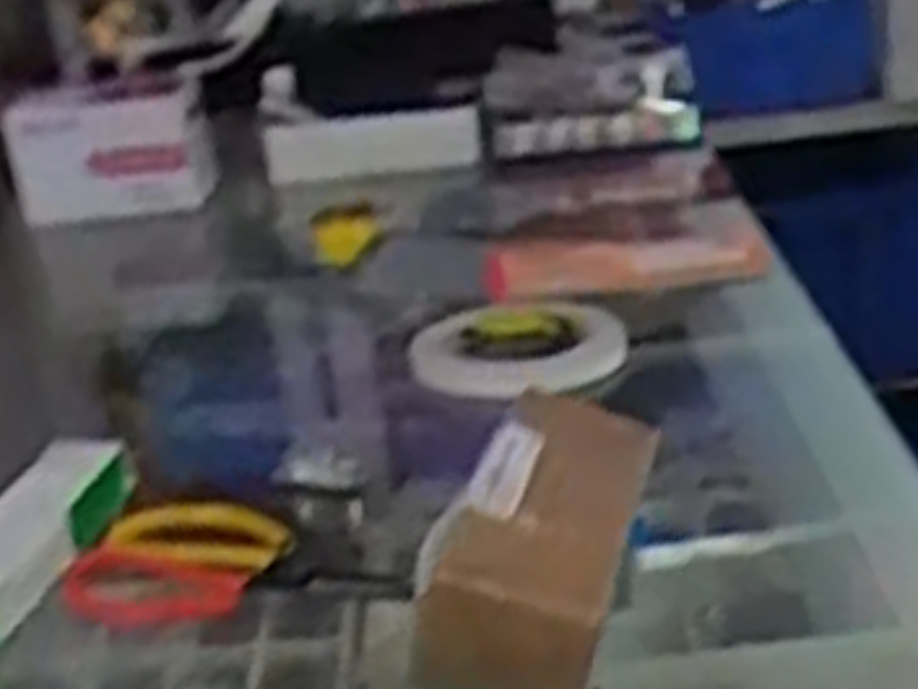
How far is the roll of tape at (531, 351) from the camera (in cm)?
94.1
